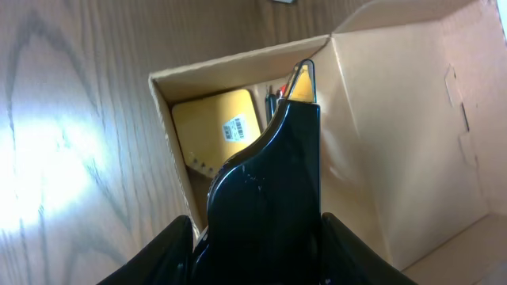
(1) 10 millimeters: is the white barcode label wider than that?
a. Yes
b. No
Solution: a.
(2) So how far away from us is the white barcode label in this picture?
a. 106 millimeters
b. 165 millimeters
c. 257 millimeters
Solution: c.
